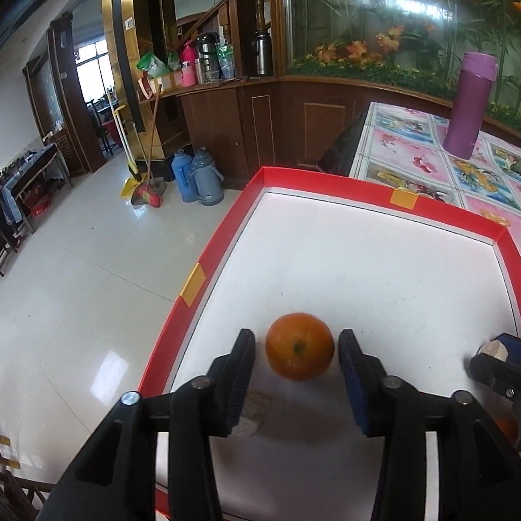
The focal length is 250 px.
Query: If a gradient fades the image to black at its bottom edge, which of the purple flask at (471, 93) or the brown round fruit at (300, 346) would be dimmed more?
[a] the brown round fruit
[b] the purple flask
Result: [a] the brown round fruit
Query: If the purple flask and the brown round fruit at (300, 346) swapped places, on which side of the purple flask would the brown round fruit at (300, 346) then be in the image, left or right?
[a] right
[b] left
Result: [a] right
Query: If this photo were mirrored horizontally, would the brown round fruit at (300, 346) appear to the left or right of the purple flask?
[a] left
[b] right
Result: [b] right
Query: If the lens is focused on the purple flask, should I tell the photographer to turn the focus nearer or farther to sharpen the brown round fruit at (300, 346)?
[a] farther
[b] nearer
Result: [b] nearer
